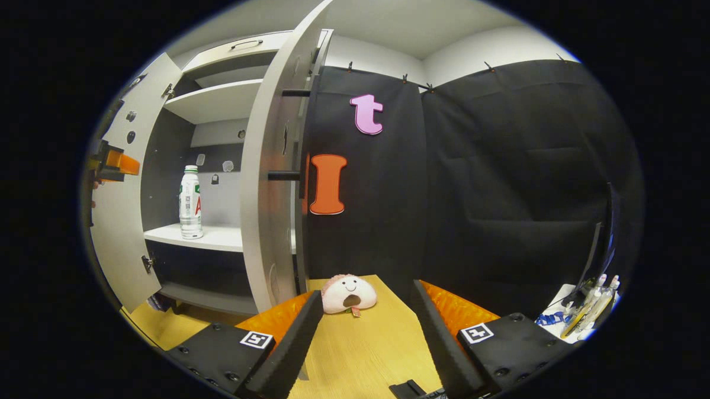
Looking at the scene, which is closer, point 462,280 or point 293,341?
point 293,341

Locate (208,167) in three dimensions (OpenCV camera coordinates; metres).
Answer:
(-0.523, -0.138, 0.521)

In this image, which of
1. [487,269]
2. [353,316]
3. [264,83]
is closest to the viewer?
[264,83]

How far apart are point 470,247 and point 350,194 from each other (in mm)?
642

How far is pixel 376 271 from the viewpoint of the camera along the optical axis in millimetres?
875

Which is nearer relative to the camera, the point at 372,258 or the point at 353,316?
the point at 353,316

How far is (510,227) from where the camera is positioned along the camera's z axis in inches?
23.97

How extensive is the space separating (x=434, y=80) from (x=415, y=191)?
128.7 centimetres

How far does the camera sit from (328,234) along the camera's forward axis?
0.805 meters

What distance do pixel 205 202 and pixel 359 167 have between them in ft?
2.185

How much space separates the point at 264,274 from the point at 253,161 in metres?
0.094

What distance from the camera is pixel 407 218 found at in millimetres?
926

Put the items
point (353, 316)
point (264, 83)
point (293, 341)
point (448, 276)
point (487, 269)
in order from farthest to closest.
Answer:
point (448, 276), point (487, 269), point (353, 316), point (264, 83), point (293, 341)

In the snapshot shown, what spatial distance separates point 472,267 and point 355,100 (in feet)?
3.682

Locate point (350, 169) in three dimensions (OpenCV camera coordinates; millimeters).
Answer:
(-19, -153, 843)

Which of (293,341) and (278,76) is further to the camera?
(278,76)

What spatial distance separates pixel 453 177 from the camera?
86.4cm

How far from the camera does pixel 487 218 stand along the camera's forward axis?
0.710 meters

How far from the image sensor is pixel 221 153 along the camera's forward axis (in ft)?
1.758

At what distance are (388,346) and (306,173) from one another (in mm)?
537

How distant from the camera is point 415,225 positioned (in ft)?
3.085

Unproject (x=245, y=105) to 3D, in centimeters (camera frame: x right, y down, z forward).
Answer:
(-34.9, -34.2, 45.9)

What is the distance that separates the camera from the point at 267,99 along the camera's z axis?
119 mm
